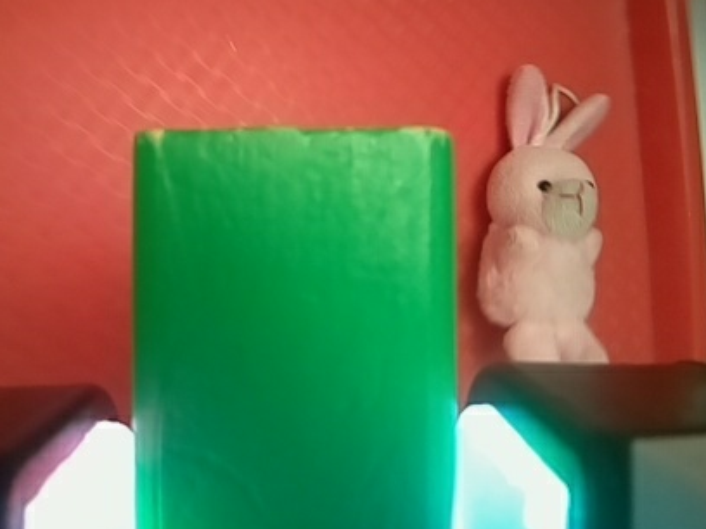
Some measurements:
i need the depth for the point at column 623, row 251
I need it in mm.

About 265 millimetres.

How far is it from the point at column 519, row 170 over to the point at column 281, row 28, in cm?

About 10 centimetres.

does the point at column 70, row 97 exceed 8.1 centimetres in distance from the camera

Yes.

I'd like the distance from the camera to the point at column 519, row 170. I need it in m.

About 0.22 metres.

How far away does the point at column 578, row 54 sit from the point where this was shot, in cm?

About 25 centimetres.

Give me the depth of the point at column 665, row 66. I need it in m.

About 0.25 metres.

